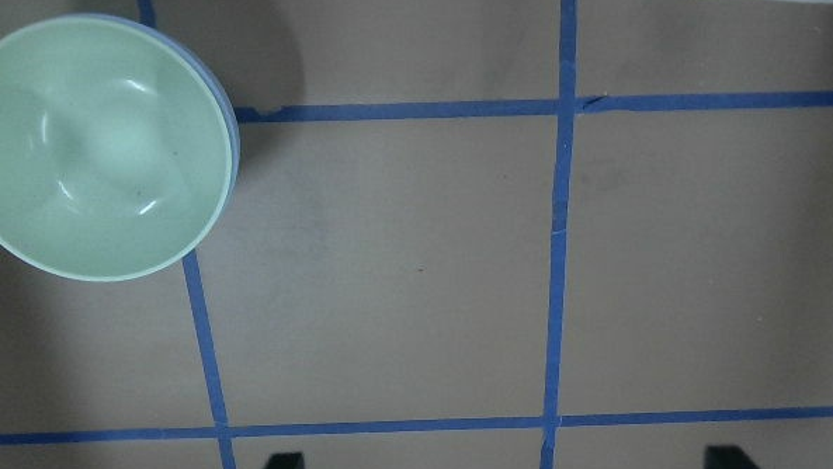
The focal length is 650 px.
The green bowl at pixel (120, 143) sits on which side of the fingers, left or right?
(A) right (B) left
B
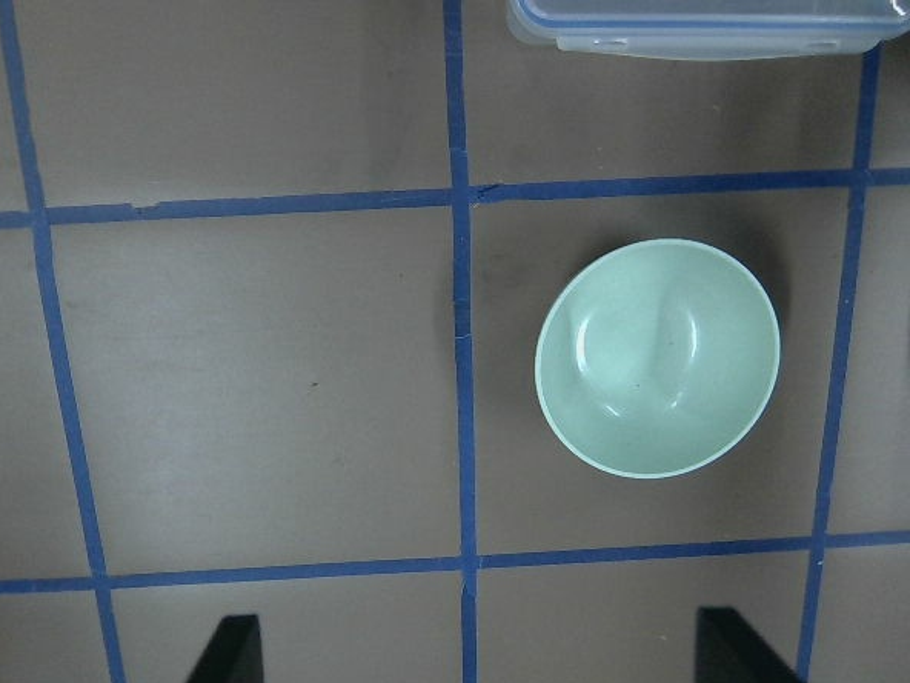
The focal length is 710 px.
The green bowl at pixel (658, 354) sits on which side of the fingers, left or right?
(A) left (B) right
B
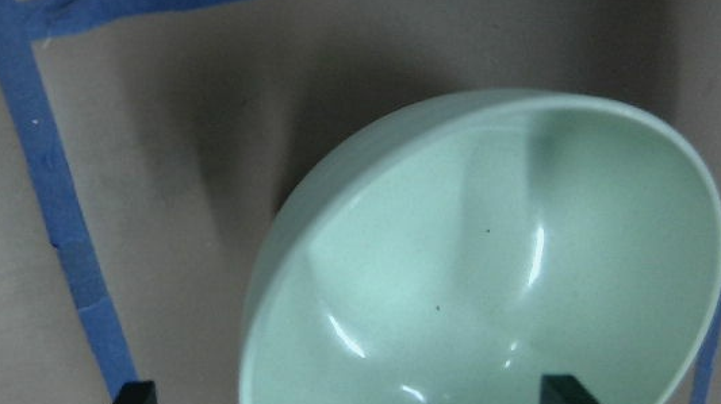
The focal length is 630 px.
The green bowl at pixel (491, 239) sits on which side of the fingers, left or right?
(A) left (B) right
B
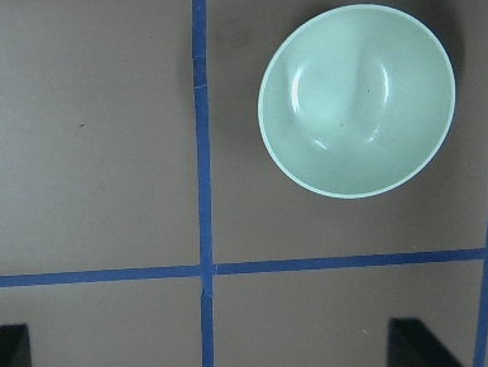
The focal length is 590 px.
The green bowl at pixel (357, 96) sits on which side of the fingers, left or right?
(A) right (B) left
A
